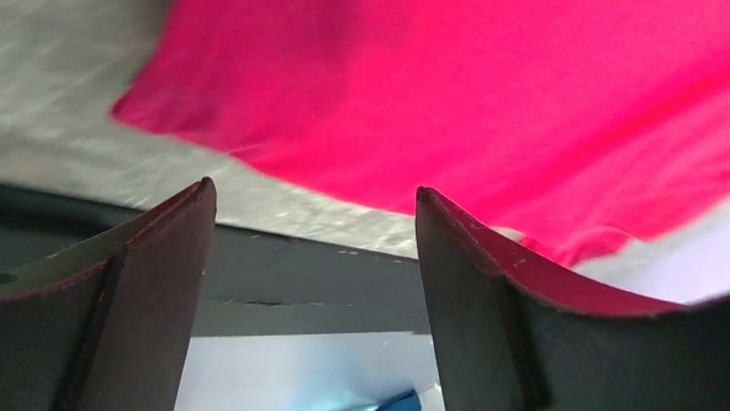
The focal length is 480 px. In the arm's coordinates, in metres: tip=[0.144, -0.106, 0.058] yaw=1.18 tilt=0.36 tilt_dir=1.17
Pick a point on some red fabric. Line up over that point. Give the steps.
Red fabric: at (485, 21)
Where the gripper would land: (271, 85)
Gap right in the picture ≈ 0.087 m
Gap up in the picture ≈ 0.008 m
Picture right, in the arm's axes = (cos(yaw), sin(yaw)) = (cos(1.18), sin(1.18)) = (0.381, 0.925)
Picture up, in the arm's axes = (-sin(yaw), cos(yaw)) = (-0.925, 0.381)
Move = gap right · picture right + gap up · picture up = 0.087 · (0.381, 0.925) + 0.008 · (-0.925, 0.381) = (0.026, 0.084) m
Goal = tip + move = (0.144, -0.106) + (0.026, 0.084) = (0.170, -0.022) m
Length of the move = √(0.026² + 0.084²) = 0.088 m
Lined up before moving (within 0.02 m)? 0.088 ≥ 0.02, so no
